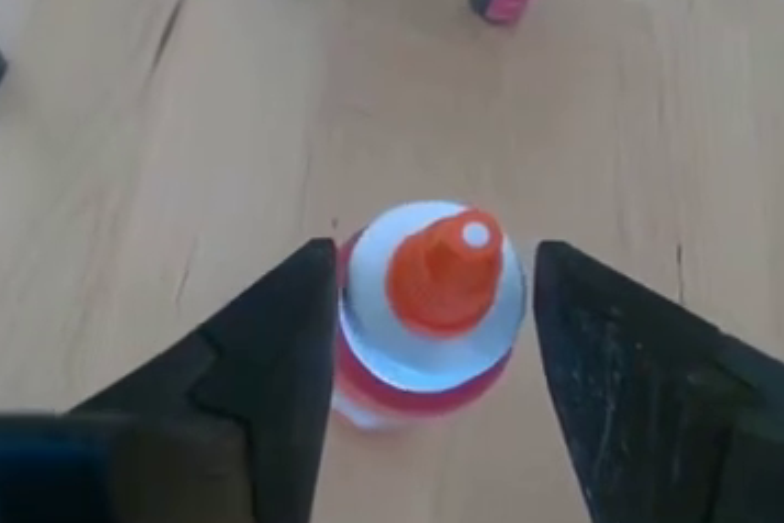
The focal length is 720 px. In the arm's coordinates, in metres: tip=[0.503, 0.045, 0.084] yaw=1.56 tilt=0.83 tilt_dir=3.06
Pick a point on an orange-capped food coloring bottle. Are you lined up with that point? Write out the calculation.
Orange-capped food coloring bottle: pixel (427, 306)
Where the gripper would land if it went straight down: (442, 294)
Error right in the image ≈ -0.003 m
Error up in the image ≈ -0.004 m
Image right, in the arm's axes = (cos(yaw), sin(yaw)) = (cos(1.56), sin(1.56)) = (0.011, 1.000)
Image up, in the arm's axes = (-sin(yaw), cos(yaw)) = (-1.000, 0.011)
Move = error right × image right + error up × image up = -0.003 × (0.011, 1.000) + (-0.004) × (-1.000, 0.011) = (0.004, -0.003) m
Goal = tip + move = (0.503, 0.045) + (0.004, -0.003) = (0.507, 0.042) m
Distance to move = √(0.004² + (-0.003)²) = 0.005 m
Lined up (within 0.02 m)? 0.005 < 0.02, so yes
